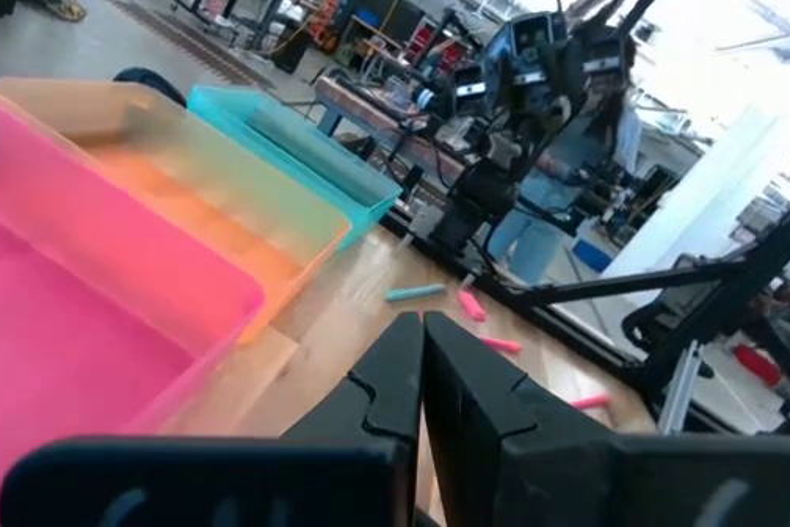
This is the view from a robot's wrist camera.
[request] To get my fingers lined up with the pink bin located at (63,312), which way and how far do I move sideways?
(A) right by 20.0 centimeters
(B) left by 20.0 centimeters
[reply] B
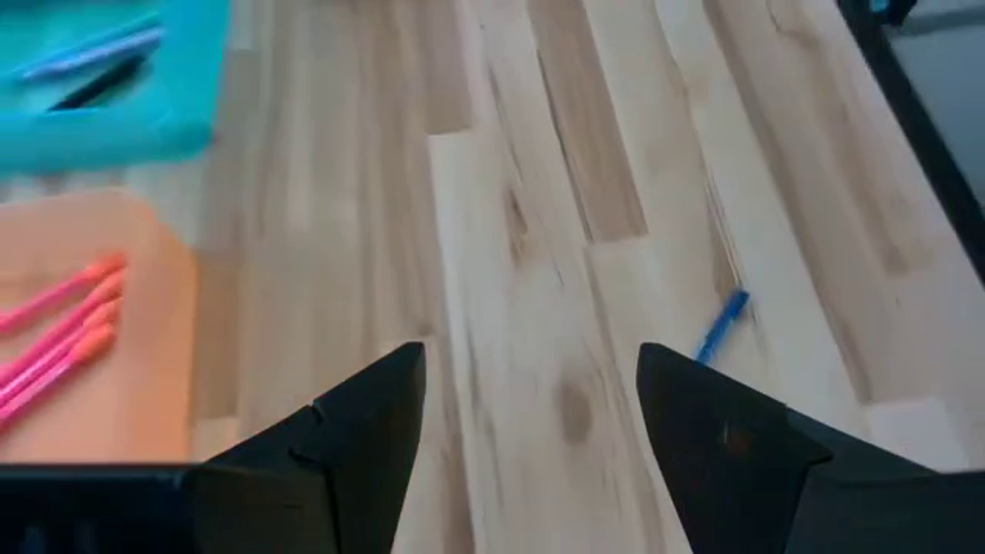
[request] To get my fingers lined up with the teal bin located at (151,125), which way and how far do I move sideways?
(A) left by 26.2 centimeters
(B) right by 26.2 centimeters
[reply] A
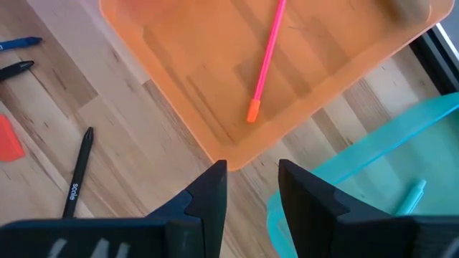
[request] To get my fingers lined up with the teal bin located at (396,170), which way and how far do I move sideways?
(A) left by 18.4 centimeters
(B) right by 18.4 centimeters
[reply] B
